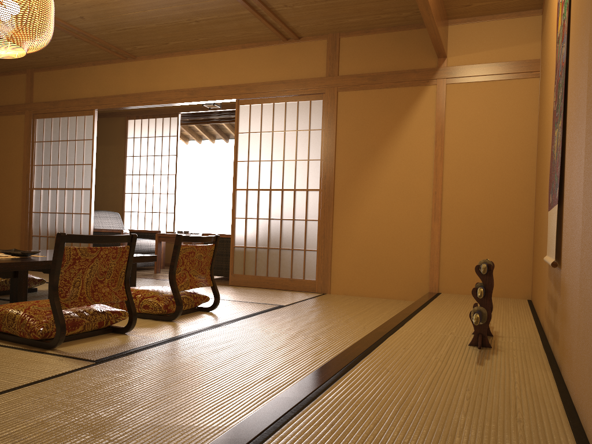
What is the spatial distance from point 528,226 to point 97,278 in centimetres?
339

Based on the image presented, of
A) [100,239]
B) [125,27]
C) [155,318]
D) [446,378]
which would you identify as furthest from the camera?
[125,27]

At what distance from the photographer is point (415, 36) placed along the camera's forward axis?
4.63m

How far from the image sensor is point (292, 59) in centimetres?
509

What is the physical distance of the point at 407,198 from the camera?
15.2 ft

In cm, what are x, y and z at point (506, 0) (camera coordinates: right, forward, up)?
(169, 411, 186)

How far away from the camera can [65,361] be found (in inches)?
86.6

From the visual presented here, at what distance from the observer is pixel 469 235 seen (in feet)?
14.6

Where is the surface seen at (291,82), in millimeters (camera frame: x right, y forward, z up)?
(-49, 5072, 1483)

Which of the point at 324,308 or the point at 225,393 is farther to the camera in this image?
the point at 324,308

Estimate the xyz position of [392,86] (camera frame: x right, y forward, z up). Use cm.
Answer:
(88, 470, 134)

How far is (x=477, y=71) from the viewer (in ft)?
14.5

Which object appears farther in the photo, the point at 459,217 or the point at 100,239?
the point at 459,217

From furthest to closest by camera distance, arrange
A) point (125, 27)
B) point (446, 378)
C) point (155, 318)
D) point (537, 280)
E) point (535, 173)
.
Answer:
point (125, 27) → point (535, 173) → point (537, 280) → point (155, 318) → point (446, 378)

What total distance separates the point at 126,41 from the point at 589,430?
211 inches

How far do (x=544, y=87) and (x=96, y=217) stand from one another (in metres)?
5.49

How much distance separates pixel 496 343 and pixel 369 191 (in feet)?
8.27

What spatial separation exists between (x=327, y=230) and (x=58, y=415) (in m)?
3.55

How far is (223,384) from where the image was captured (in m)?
1.95

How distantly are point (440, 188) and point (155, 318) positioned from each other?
2687mm

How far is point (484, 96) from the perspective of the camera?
4.41 m

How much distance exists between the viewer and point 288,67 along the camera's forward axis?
16.8 ft

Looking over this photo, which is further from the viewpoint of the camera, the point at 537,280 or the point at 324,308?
the point at 324,308
